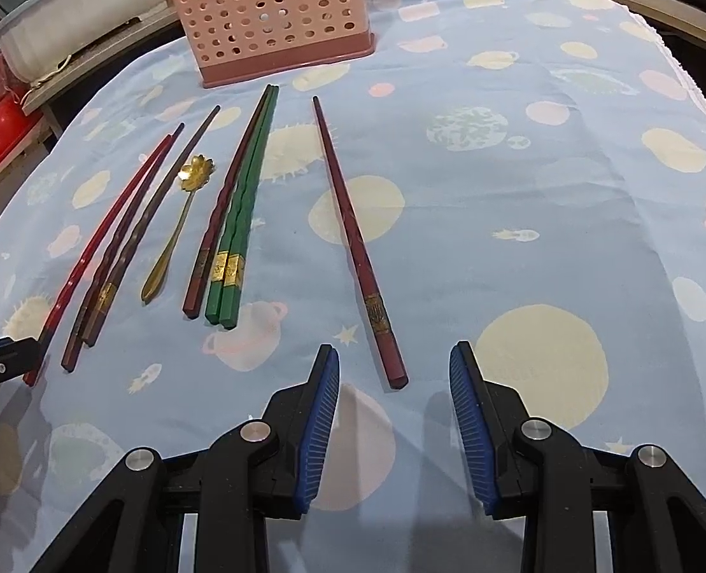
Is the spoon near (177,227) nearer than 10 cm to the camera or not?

no

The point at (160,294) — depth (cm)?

19.9 cm

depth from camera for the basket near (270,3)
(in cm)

28.2 cm

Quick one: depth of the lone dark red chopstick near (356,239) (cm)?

18.9 cm

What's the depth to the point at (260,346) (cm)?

16.7 cm

